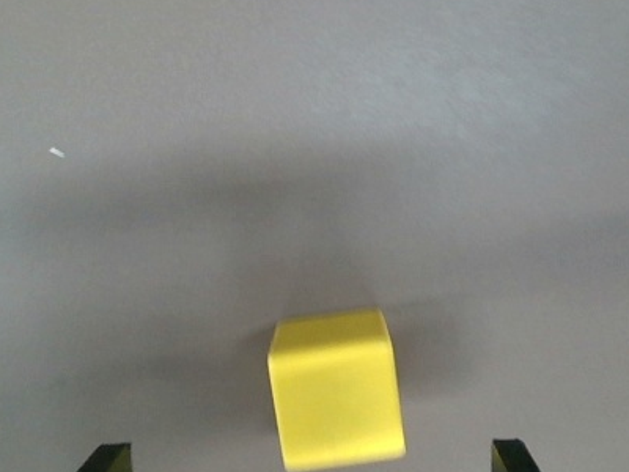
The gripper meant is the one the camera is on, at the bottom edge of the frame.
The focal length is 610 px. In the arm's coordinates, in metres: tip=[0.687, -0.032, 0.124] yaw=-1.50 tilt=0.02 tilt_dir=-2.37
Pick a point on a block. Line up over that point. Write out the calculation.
Block: at (337, 390)
Where the gripper would land: (321, 353)
Gap right in the picture ≈ 0.007 m
Gap up in the picture ≈ -0.016 m
Picture right, in the arm's axes = (cos(yaw), sin(yaw)) = (cos(-1.50), sin(-1.50)) = (0.071, -0.997)
Picture up, in the arm's axes = (-sin(yaw), cos(yaw)) = (0.997, 0.071)
Move = gap right * picture right + gap up * picture up = 0.007 * (0.071, -0.997) + (-0.016) * (0.997, 0.071) = (-0.015, -0.008) m
Target = tip + move = (0.687, -0.032) + (-0.015, -0.008) = (0.672, -0.040) m
Distance to move = sqrt((-0.015)^2 + (-0.008)^2) = 0.017 m
Already lined up (within 0.02 m)? 0.017 < 0.02, so yes
